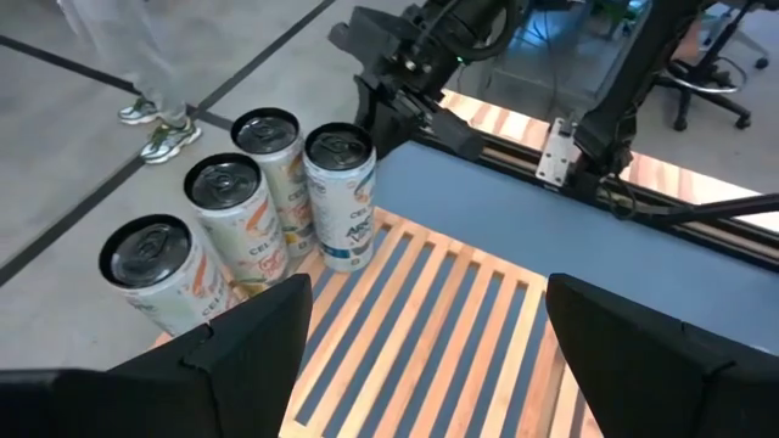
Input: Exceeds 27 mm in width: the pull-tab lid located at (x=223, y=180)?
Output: Yes.
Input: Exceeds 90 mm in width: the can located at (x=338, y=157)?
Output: No.
